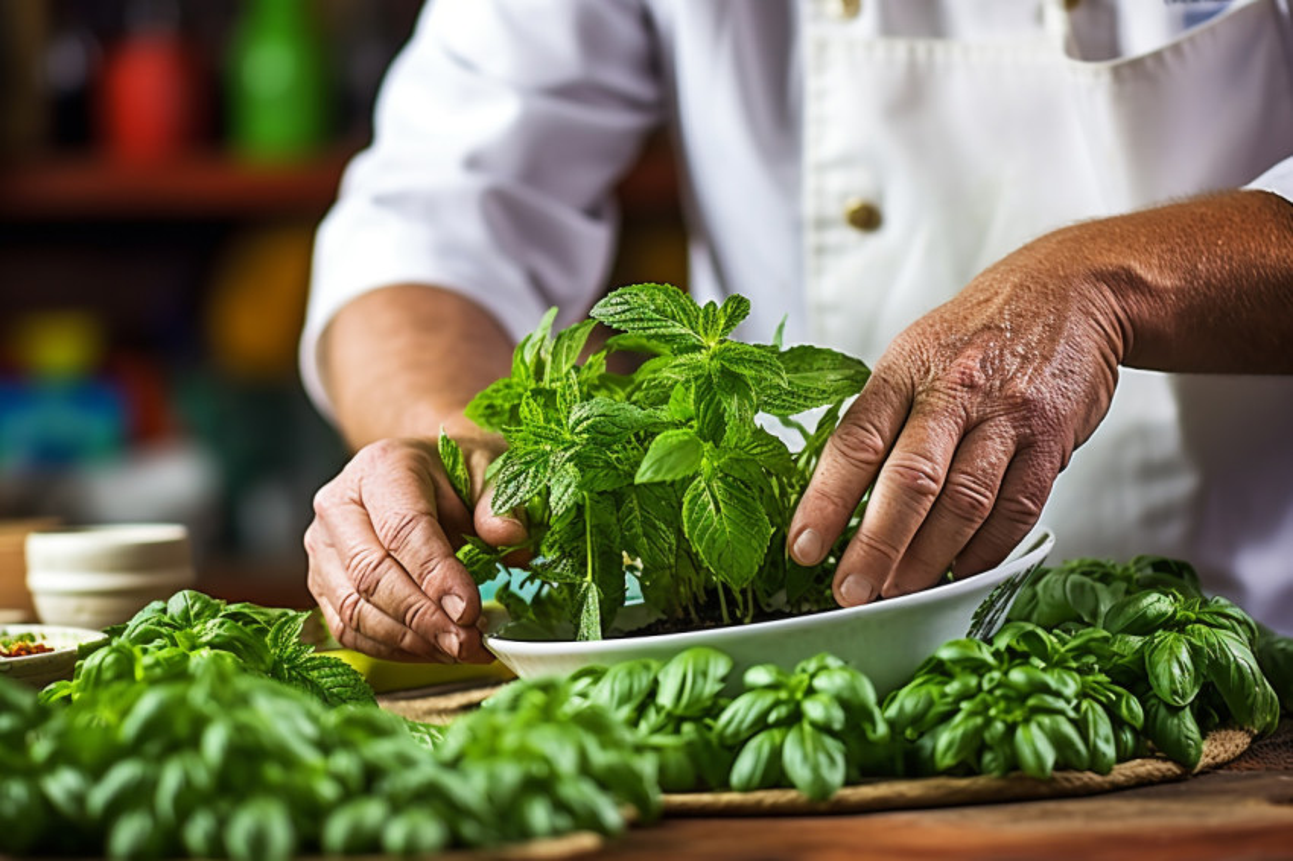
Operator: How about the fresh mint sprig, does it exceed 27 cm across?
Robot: No
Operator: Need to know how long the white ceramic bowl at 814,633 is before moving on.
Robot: 19.7 cm
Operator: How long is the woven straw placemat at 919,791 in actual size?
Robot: 31.6 cm
